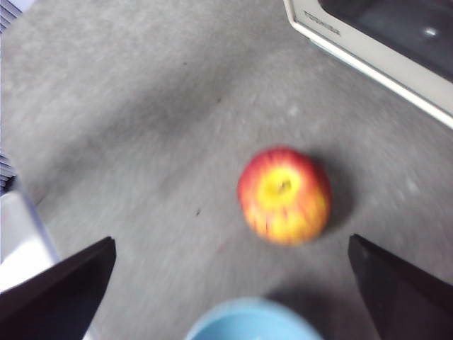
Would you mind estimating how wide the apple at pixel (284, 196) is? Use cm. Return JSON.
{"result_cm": 7.2}
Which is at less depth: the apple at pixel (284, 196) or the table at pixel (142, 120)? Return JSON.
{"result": "apple"}
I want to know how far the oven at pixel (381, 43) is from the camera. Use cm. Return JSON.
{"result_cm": 23.5}
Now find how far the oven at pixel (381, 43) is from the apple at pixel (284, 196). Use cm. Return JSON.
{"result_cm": 13.3}
